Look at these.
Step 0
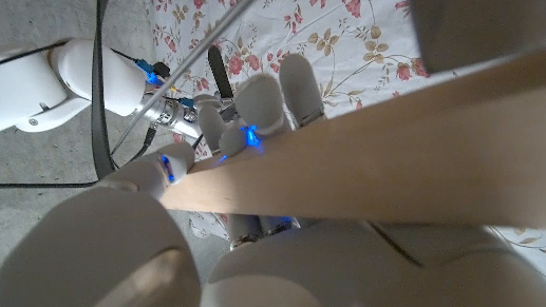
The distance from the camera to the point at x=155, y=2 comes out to 0.799 metres.
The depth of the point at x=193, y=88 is 0.815 metres.
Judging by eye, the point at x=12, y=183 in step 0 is 0.589 metres from the camera.
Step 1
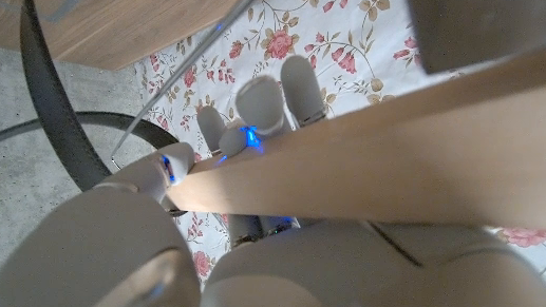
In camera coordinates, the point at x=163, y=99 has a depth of 0.768 metres.
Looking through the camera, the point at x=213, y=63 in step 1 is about 0.645 metres away.
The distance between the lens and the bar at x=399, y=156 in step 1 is 0.060 metres.
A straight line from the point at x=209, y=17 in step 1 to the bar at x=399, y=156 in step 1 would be 0.629 metres long.
